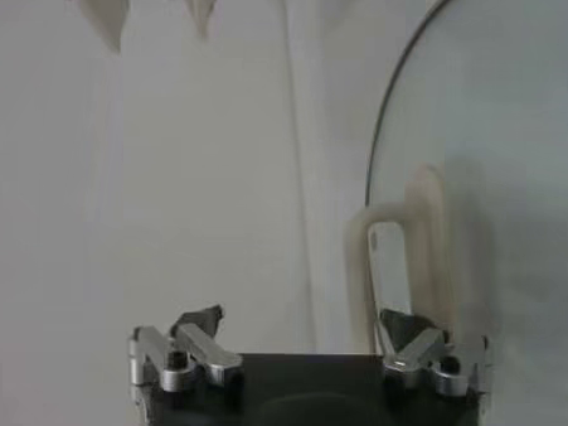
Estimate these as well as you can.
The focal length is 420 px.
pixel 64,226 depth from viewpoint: 54.8 cm
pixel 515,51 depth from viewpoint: 17.0 cm
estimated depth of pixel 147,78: 55.7 cm
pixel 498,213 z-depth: 19.0 cm
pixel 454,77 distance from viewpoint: 21.1 cm
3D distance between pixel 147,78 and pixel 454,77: 45.3 cm
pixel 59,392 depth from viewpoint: 55.2 cm
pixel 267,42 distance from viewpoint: 57.5 cm
